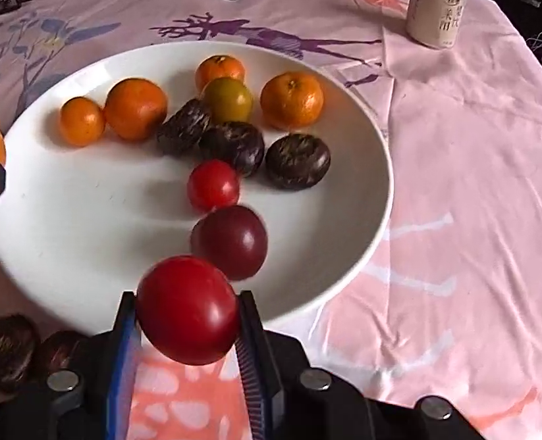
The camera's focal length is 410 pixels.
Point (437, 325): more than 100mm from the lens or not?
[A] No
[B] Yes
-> [B]
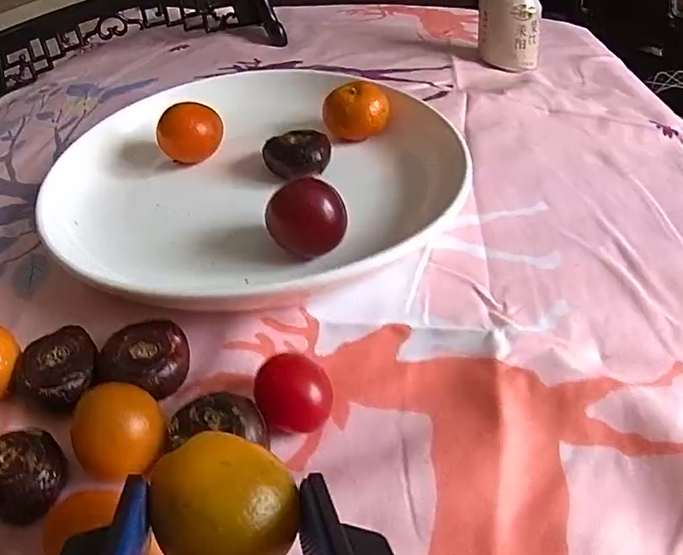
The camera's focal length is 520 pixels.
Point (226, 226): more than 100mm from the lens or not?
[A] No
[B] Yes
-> [B]
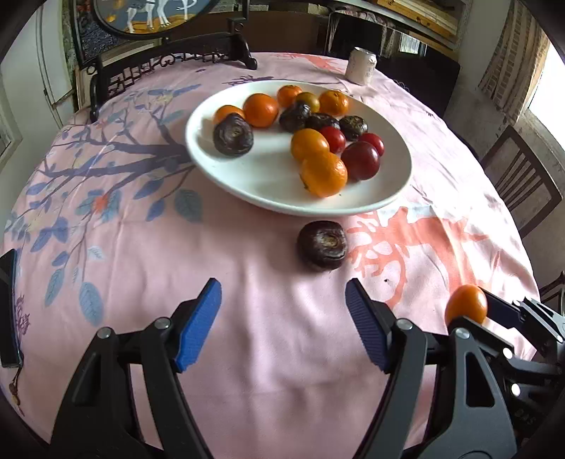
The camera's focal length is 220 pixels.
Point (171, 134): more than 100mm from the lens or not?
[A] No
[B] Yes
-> [B]
